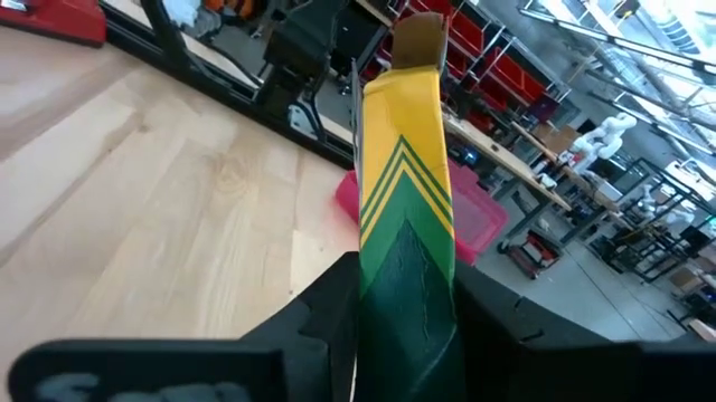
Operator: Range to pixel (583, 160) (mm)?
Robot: 2959 millimetres
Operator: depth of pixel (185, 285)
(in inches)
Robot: 10.8 inches
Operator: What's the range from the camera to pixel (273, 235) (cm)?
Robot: 37.8 centimetres
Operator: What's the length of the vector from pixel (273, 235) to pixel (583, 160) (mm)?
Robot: 3246 millimetres
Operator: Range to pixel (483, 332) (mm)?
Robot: 70 millimetres
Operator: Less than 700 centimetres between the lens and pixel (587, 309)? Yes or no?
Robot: yes
